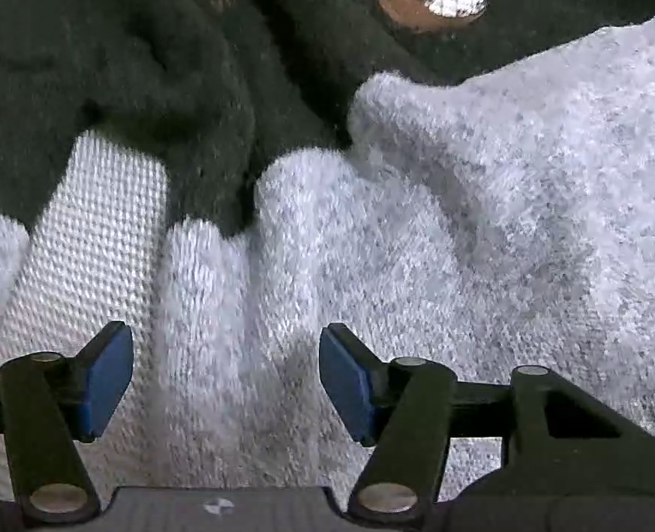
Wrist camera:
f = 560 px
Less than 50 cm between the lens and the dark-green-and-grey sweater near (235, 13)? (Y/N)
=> Y
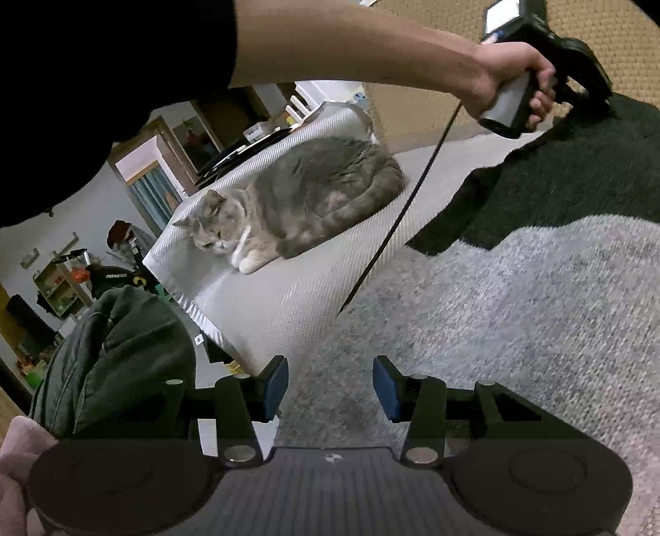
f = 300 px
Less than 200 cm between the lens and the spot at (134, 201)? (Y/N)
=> N
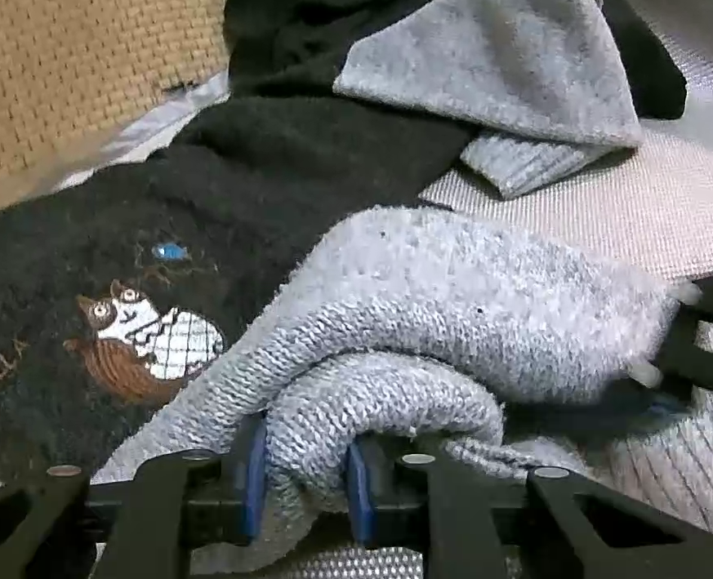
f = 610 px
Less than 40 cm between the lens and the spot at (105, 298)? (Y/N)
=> Y
